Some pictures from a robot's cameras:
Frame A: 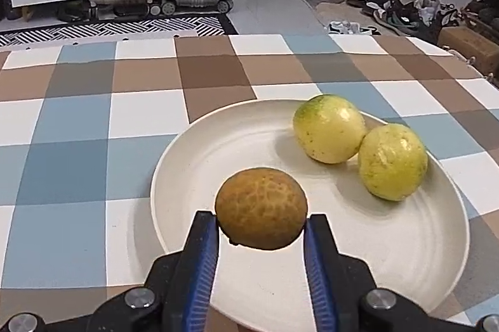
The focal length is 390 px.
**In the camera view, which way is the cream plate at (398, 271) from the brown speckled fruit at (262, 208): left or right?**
right

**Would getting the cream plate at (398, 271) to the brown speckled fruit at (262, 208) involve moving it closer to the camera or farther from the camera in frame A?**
closer

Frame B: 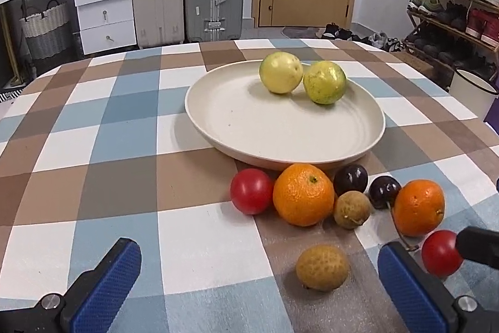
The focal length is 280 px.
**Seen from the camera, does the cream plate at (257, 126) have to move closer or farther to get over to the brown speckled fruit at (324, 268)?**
closer

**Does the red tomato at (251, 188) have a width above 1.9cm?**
Yep.

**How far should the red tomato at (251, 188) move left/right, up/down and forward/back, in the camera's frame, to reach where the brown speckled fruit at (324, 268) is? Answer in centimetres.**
right by 5, down by 5 and back by 5

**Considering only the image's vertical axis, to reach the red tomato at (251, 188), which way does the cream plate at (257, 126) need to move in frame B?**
down

